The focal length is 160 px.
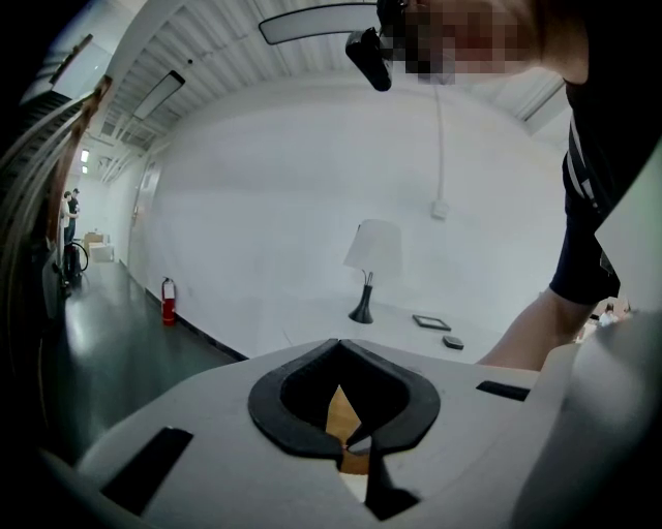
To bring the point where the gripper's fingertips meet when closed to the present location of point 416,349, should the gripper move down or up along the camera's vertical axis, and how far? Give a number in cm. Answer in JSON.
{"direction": "down", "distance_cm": 20.4}

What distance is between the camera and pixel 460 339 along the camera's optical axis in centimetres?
48.5

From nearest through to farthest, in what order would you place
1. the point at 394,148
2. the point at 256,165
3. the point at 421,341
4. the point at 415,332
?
the point at 421,341
the point at 415,332
the point at 394,148
the point at 256,165

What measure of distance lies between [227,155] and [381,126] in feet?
3.98

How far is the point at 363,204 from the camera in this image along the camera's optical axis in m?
0.83

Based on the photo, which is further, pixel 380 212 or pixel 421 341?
pixel 380 212

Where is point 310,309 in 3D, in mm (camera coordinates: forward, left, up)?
(577, 91, -178)

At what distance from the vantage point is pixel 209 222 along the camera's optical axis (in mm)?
1028

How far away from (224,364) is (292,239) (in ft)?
3.60

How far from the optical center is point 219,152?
3.336 feet

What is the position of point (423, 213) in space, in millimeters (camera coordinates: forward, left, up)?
(780, -491, 275)

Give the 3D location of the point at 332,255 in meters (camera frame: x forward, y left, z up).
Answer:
(0.867, 0.013, 0.040)

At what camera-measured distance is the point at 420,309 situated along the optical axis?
79.2cm

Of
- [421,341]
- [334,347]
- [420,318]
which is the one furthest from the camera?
[420,318]

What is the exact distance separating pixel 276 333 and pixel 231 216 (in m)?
0.88

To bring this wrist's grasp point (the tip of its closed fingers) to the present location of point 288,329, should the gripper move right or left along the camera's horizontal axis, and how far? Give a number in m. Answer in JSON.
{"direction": "left", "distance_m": 0.137}

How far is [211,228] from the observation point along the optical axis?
1.02 m

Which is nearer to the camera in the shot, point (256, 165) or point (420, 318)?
point (420, 318)

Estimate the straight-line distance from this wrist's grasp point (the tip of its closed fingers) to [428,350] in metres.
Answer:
0.45

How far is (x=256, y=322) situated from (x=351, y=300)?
679 mm

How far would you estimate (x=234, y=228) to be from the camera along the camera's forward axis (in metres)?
0.98

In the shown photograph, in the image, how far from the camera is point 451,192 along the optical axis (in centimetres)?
74.5

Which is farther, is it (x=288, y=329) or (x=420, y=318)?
(x=420, y=318)

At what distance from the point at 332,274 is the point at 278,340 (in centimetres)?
57.8

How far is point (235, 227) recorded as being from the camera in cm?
98.0

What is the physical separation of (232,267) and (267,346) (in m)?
0.61

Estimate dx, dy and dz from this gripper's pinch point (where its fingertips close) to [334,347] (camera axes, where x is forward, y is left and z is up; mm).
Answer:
(-12, 8, -4)
